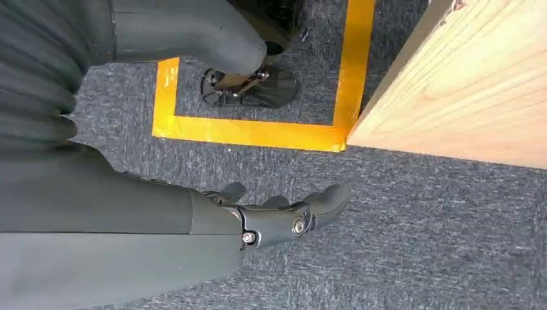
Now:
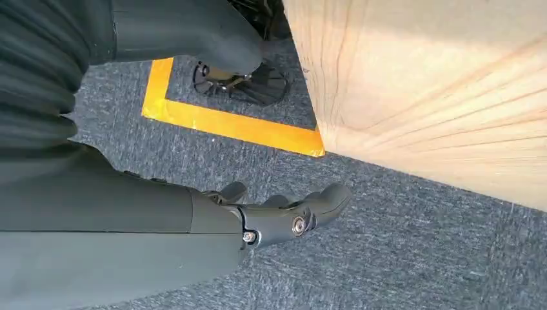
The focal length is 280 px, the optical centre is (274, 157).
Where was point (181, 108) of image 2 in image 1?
[192, 122]
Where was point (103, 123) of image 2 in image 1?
[114, 149]
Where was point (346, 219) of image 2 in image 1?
[377, 211]
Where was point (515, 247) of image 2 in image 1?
out of view
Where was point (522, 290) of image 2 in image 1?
out of view
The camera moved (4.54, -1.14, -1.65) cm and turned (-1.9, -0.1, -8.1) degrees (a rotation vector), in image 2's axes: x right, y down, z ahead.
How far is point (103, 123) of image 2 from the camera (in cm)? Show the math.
Same point in image 1: (114, 149)
Lens distortion: small
With the camera's turn undone = (114, 149) rotated by (1.9, 0.1, 8.1) degrees = (118, 117)
Parallax in x = 118 - 103 = 15 px
Pixels from centre = 118 - 274 = -156 px
Depth = (focal length * move right - pixels from centre * move ahead) / parallax = (280 * 4.54 - (-156) * (-1.65)) / 15 = (1271.2 - 257.4) / 15 = 1013.8 / 15 = 67.6 cm
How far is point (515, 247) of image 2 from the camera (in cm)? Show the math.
Same point in image 1: out of view, so can't triangulate
Estimated depth ~ 55.4 cm
